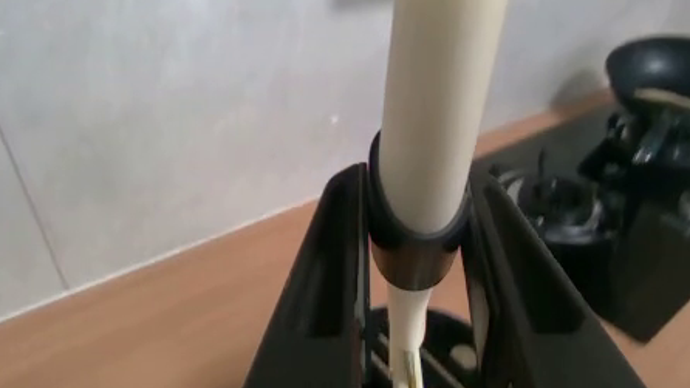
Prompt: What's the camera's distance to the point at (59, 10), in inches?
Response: The camera is 18.9 in from the point at (59, 10).

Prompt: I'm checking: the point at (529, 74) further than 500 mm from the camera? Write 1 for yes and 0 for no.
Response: 1

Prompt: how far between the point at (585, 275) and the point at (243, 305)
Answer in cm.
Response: Roughly 41.8 cm in a straight line.

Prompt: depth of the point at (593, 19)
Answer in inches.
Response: I'd say 40.0 in.

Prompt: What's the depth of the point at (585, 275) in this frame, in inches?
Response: Approximately 24.1 in.

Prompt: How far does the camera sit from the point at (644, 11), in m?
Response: 1.121 m.

